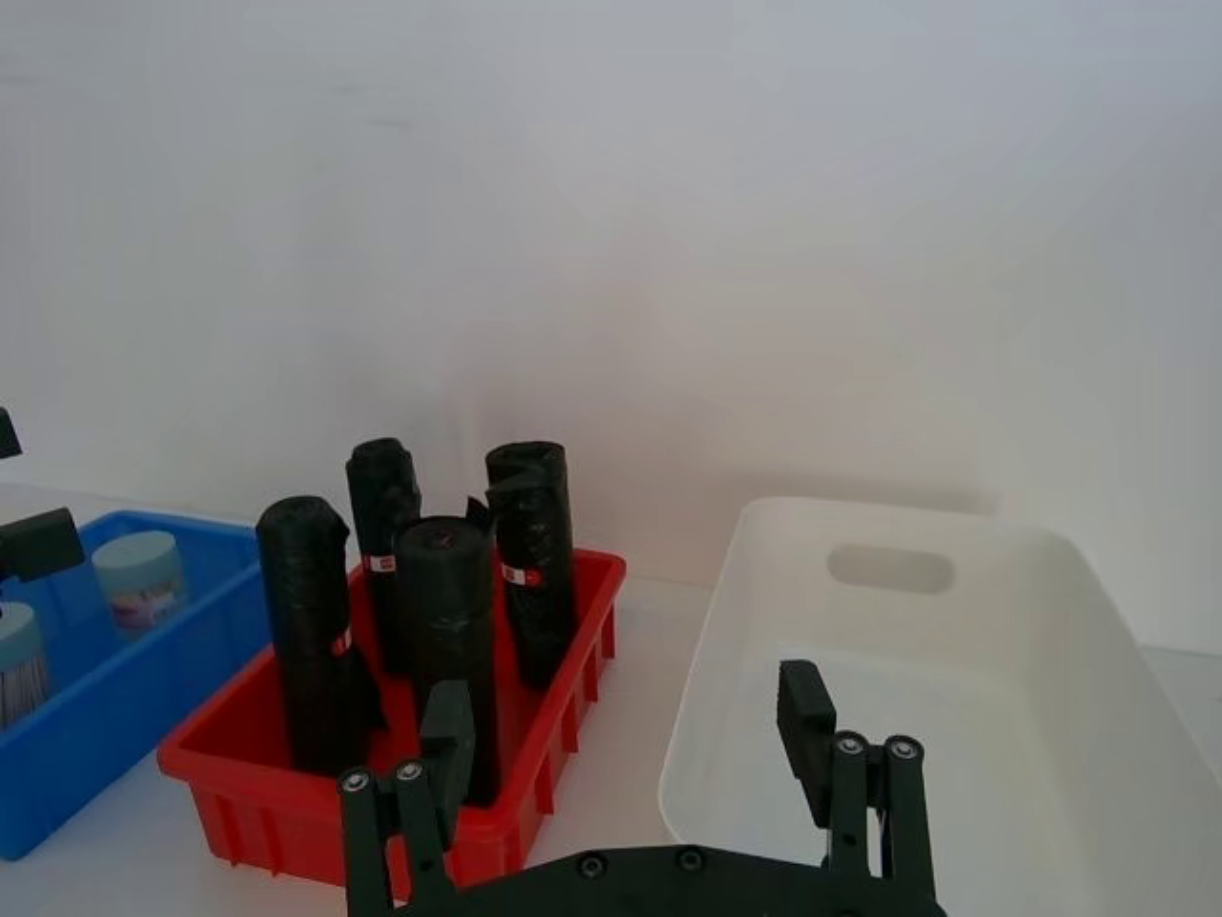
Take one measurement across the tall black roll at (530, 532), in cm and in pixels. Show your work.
Real size ≈ 15.8 cm
Edges: (523, 442), (543, 686)
Size in the image = √((543 - 523)² + (686 - 442)²) = 245 px
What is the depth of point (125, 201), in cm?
63.1
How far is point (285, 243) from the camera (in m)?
0.607
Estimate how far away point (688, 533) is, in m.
0.605
